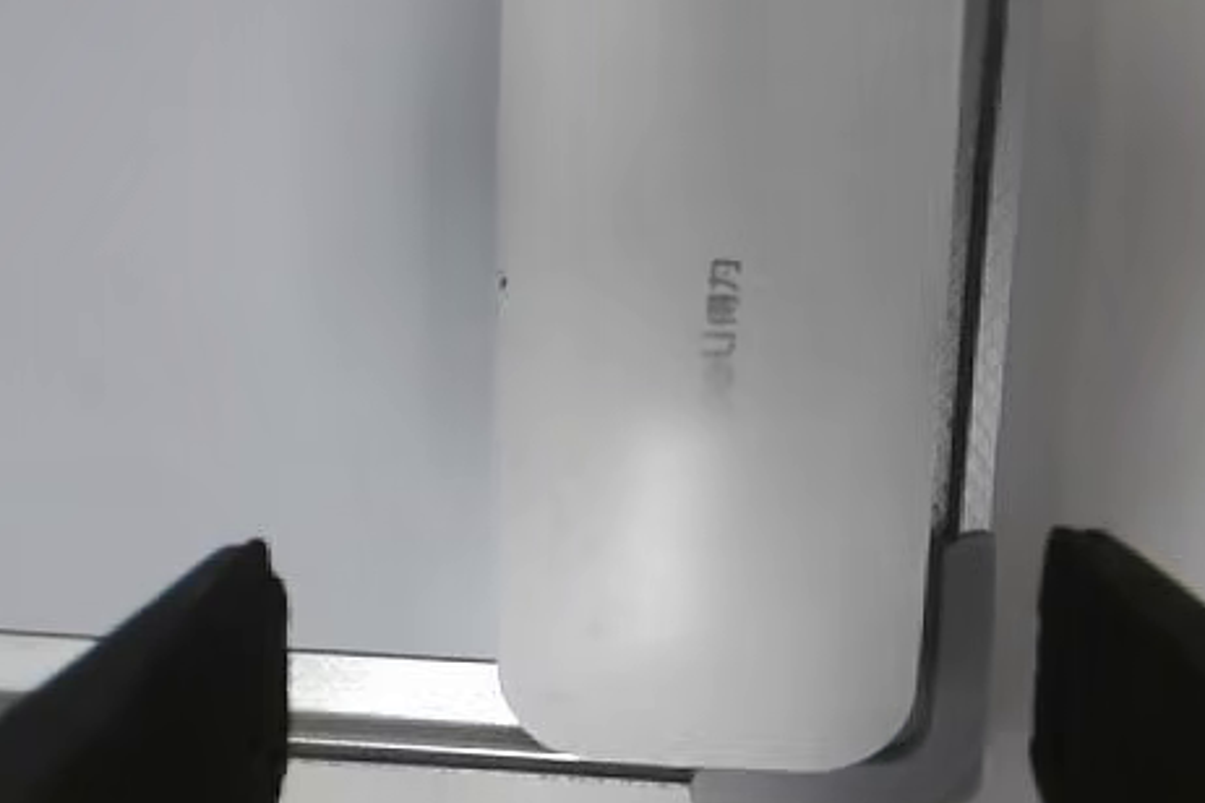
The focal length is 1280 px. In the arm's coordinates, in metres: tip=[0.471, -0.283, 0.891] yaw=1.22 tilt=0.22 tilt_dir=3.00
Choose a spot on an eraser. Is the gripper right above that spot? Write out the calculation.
Eraser: at (726, 298)
Going straight down, the gripper lands at: (667, 438)
Error right in the image ≈ 0.008 m
Error up in the image ≈ 0.020 m
Image right, in the arm's axes = (cos(yaw), sin(yaw)) = (cos(1.22), sin(1.22)) = (0.344, 0.939)
Image up, in the arm's axes = (-sin(yaw), cos(yaw)) = (-0.939, 0.344)
Move = error right · image right + error up · image up = 0.008 · (0.344, 0.939) + 0.020 · (-0.939, 0.344) = (-0.016, 0.014) m
Goal = tip + move = (0.471, -0.283) + (-0.016, 0.014) = (0.455, -0.269) m
Length of the move = √((-0.016)² + 0.014²) = 0.021 m
Lined up (within 0.02 m)? 0.021 ≥ 0.02, so no
